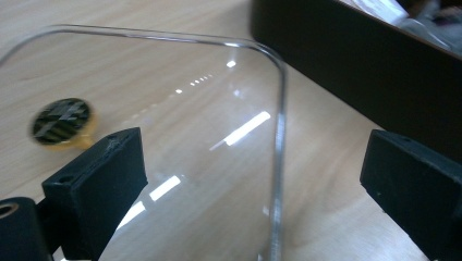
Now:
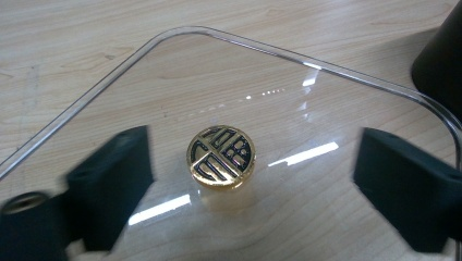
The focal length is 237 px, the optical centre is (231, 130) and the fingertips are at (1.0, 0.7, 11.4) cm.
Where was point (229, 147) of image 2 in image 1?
[69, 115]
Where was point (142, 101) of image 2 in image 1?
[5, 105]
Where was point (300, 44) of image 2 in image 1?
[157, 22]
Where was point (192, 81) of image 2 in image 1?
[56, 75]
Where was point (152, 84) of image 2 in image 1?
[14, 87]
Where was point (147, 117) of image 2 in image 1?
[12, 118]
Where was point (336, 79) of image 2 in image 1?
[186, 46]
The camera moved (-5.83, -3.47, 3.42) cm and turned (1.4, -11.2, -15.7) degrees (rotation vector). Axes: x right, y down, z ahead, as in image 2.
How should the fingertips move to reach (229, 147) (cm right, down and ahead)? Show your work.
In image 1: (69, 115)
Lens distortion: small
Corrected for the turn = (69, 115) rotated by (-1.4, 11.2, 15.7) degrees = (137, 89)
Parallax in x = 137 - 229 = -92 px
Pixels from centre = 137 - 231 = -94 px
Depth = (focal length * move right - pixels from centre * move ahead) / parallax = (237 * (-5.83) - (-94) * 3.42) / (-92) = (-1381.71 - (-321.48)) / (-92) = -1060.23 / (-92) = 11.5 cm
Right of the camera = (x - centre x) * depth / focal length = (229 - 231) * 11.5 / 237 = -0.1 cm
Down from the camera = (y - centre y) * depth / focal length = (147 - 130) * 11.5 / 237 = 0.8 cm
From the fingertips = (right, down, depth) - fingertips = (-0.1, 0.8, 11.5) - (1.0, 0.7, 11.4) = (-1.1, 0.1, 0.1) cm
Between the fingers? yes
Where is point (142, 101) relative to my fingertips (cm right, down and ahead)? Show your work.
In image 1: (5, 105)
Lens distortion: small
Corrected for the turn = (5, 105) rotated by (-1.4, 11.2, 15.7) degrees = (92, 68)
Parallax in x = 92 - 142 = -50 px
Pixels from centre = 92 - 231 = -139 px
Depth = (focal length * move right - pixels from centre * move ahead) / parallax = (237 * (-5.83) - (-139) * 3.42) / (-50) = (-1381.71 - (-475.38)) / (-50) = -906.33 / (-50) = 18.1 cm
Right of the camera = (x - centre x) * depth / focal length = (142 - 231) * 18.1 / 237 = -6.8 cm
Down from the camera = (y - centre y) * depth / focal length = (101 - 130) * 18.1 / 237 = -2.2 cm
From the fingertips = (right, down, depth) - fingertips = (-6.8, -2.2, 18.1) - (1.0, 0.7, 11.4) = (-7.8, -2.9, 6.7) cm
Between the fingers? no
